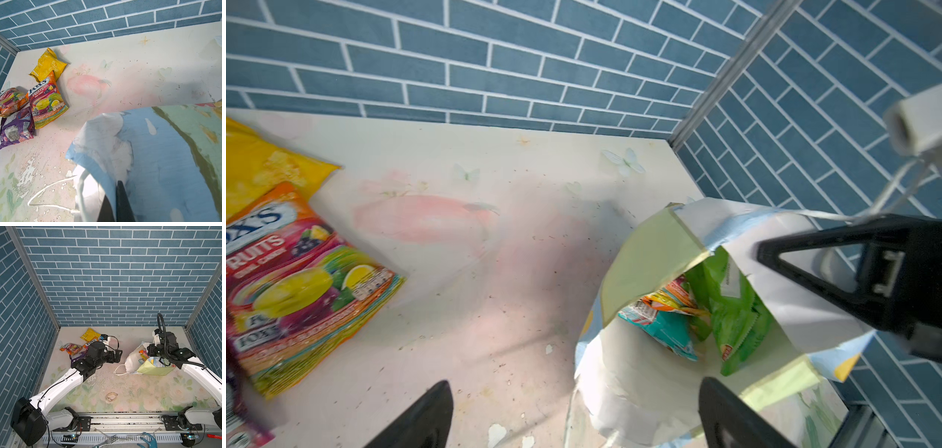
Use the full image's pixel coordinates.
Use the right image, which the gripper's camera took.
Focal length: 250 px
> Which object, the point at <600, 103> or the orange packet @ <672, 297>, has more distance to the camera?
The point at <600, 103> is more distant.
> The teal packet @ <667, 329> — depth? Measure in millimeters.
About 360 mm from the camera.
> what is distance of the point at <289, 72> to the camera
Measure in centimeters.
Close to 33.1 cm.
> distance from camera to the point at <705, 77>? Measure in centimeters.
That's 64.0 cm.
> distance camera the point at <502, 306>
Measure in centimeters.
Looks like 33.6 cm.
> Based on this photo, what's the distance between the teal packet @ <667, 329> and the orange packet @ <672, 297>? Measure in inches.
Straight line: 2.0 in.
